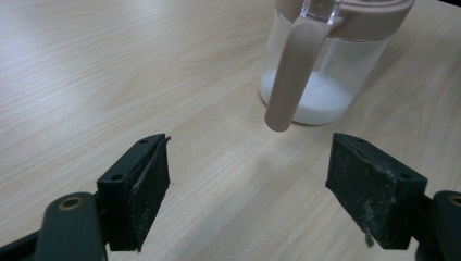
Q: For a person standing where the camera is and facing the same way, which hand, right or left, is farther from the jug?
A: left
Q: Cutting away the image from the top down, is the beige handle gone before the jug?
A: yes
